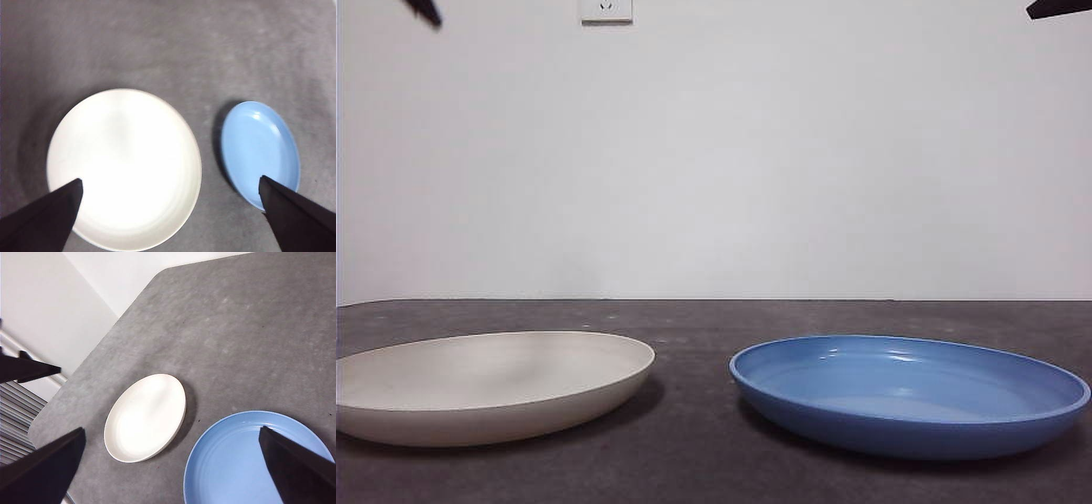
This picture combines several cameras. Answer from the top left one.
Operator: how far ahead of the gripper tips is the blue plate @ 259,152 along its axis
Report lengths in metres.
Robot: 0.307
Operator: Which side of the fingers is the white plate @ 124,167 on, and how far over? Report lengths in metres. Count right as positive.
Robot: -0.065
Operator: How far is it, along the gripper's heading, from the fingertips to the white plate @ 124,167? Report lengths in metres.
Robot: 0.176
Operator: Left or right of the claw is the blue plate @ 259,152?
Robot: right
